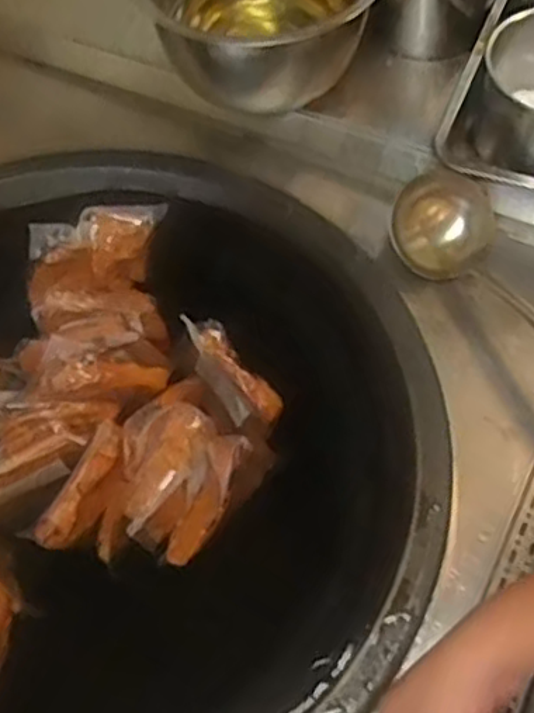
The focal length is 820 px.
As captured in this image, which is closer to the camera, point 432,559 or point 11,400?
point 432,559

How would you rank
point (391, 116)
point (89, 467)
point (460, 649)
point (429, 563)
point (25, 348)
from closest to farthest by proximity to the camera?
1. point (460, 649)
2. point (429, 563)
3. point (89, 467)
4. point (25, 348)
5. point (391, 116)

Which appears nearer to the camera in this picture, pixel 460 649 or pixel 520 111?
pixel 460 649

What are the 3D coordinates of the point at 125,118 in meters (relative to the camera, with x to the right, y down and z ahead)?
(-0.198, -0.332, 1.150)

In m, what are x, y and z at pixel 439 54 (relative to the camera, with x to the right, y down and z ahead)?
(0.231, -0.406, 1.129)

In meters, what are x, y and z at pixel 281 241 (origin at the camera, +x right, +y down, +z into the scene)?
(0.016, -0.129, 0.926)

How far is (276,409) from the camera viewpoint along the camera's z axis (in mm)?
865

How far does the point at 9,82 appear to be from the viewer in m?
1.176

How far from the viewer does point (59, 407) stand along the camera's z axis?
0.844m

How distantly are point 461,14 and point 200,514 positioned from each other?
72.7cm

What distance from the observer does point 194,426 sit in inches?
32.16

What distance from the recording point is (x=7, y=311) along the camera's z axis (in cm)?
104.3

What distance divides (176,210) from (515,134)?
399 millimetres

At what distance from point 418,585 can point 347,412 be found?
8.52 inches

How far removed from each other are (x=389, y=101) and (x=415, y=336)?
0.330 m

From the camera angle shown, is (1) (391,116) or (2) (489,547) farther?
(1) (391,116)

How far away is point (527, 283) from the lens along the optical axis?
3.259 feet

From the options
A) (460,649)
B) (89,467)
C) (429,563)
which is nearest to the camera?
(460,649)

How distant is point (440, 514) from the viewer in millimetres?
754

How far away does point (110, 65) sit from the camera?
3.688 ft

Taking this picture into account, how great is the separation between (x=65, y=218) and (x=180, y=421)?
1.086 ft

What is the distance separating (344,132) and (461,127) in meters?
0.139

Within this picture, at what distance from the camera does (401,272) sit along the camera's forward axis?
922mm
